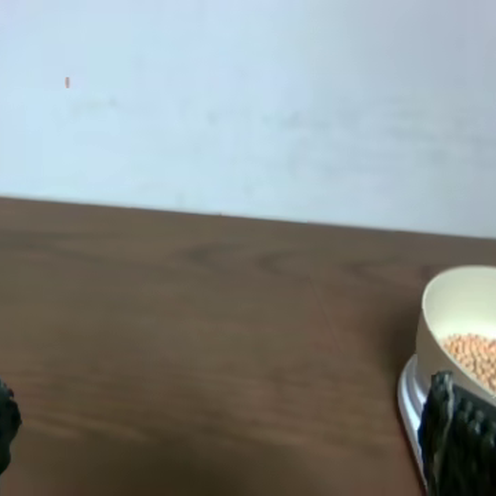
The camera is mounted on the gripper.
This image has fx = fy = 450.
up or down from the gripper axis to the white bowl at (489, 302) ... down
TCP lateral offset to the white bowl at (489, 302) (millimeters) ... 241 to the right
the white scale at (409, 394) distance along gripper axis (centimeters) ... 20.9
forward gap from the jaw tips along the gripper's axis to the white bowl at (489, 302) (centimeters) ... 27.0
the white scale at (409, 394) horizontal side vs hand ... right
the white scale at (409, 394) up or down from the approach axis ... down
